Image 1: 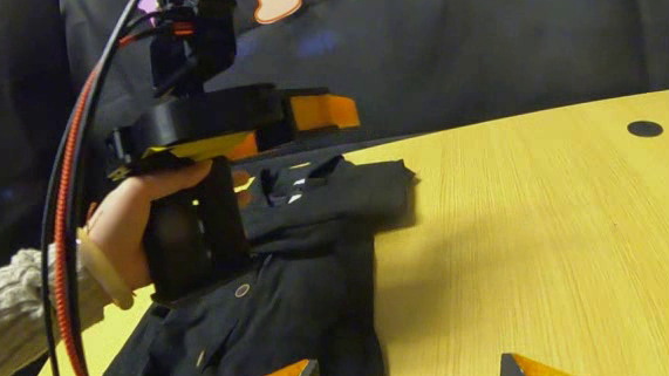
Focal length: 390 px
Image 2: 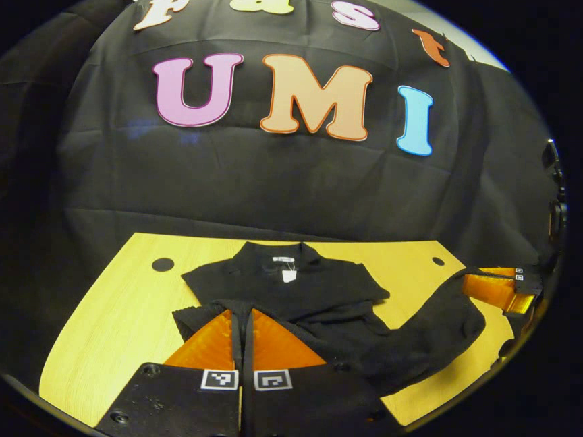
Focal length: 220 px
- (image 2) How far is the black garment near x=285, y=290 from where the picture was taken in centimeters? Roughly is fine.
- 36 centimeters.
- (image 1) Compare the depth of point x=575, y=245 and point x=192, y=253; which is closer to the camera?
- Point x=192, y=253.
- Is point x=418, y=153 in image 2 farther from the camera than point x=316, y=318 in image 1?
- Yes.
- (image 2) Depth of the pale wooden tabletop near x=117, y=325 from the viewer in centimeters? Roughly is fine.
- 21 centimeters.
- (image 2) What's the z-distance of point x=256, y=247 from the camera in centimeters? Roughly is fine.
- 52 centimeters.
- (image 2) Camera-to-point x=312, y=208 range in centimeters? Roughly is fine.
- 72 centimeters.
